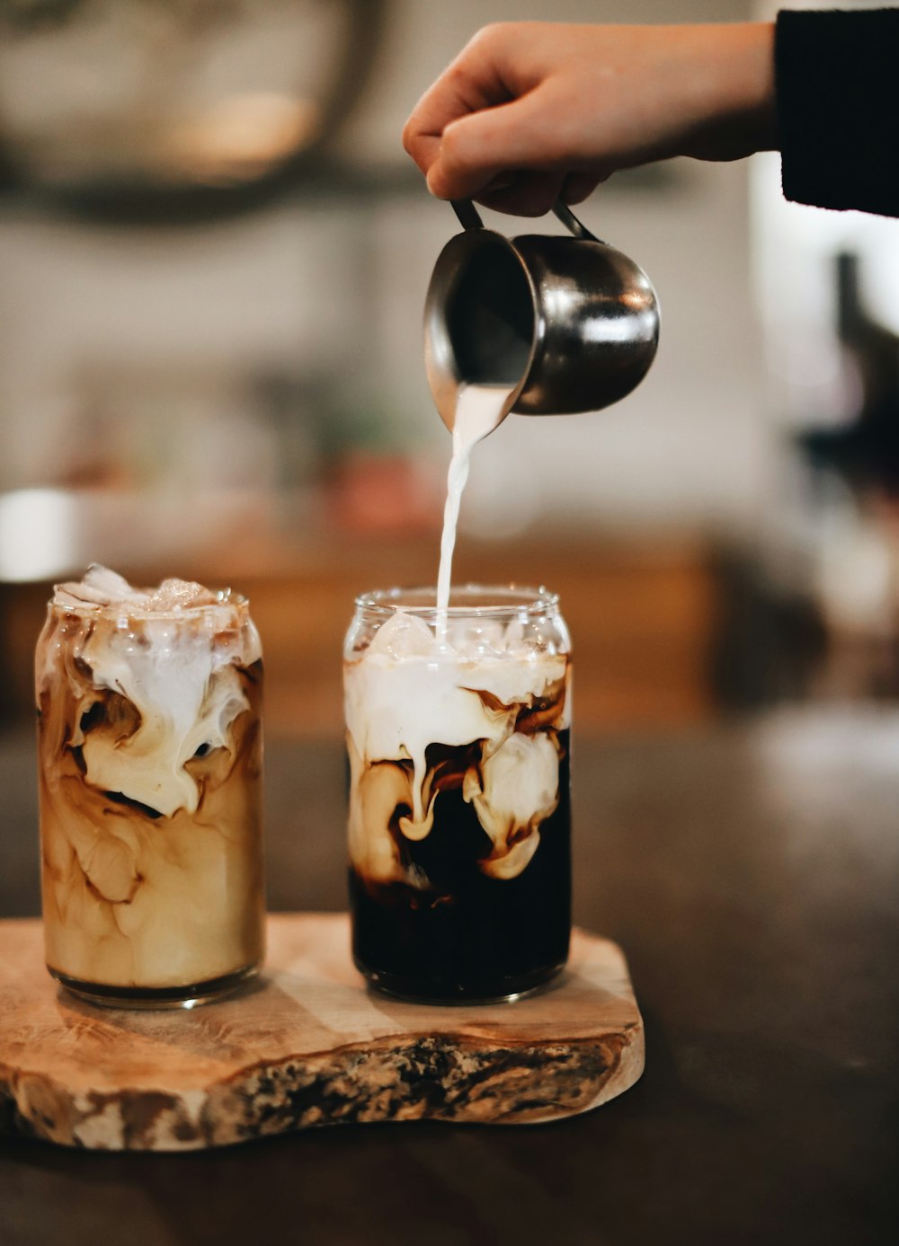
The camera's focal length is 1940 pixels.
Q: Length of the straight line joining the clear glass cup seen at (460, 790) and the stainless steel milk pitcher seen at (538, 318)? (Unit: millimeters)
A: Around 147 millimeters.
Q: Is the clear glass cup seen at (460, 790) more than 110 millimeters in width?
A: No.
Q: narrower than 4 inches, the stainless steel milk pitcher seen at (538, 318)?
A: Yes.
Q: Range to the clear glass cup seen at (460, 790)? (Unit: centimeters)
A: Around 59.5 centimeters.
